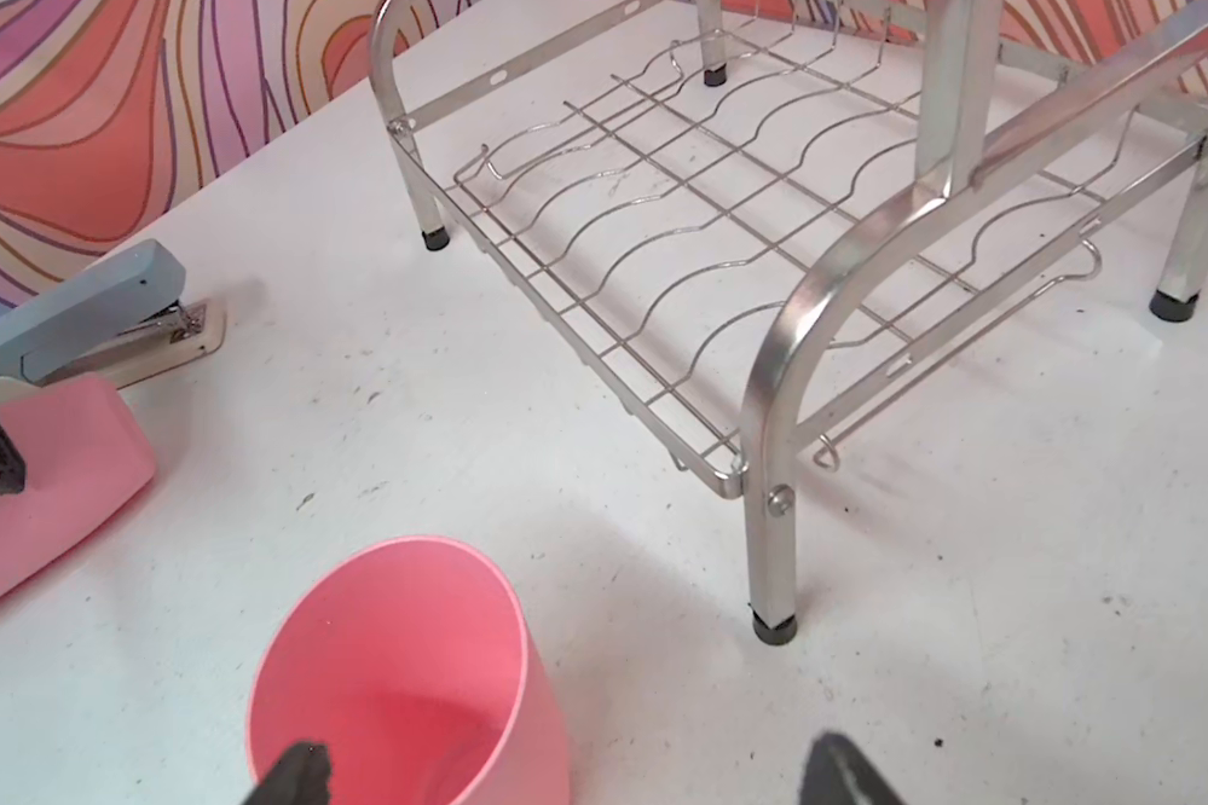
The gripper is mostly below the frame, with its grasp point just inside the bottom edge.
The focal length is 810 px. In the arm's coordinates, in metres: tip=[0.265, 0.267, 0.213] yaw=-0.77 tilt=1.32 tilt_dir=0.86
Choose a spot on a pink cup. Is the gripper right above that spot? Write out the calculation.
Pink cup: pixel (400, 670)
Going straight down, the gripper lands: below the picture
Offset right in the picture ≈ -0.083 m
Offset up in the picture ≈ 0.095 m
Picture right, in the arm's axes = (cos(yaw), sin(yaw)) = (cos(-0.77), sin(-0.77)) = (0.718, -0.696)
Picture up, in the arm's axes = (-sin(yaw), cos(yaw)) = (0.696, 0.718)
Move = offset right × picture right + offset up × picture up = -0.083 × (0.718, -0.696) + 0.095 × (0.696, 0.718) = (0.007, 0.126) m
Target = tip + move = (0.265, 0.267) + (0.007, 0.126) = (0.272, 0.393) m
Distance to move = √(0.007² + 0.126²) = 0.126 m
Lined up (within 0.02 m)? 0.126 ≥ 0.02, so no
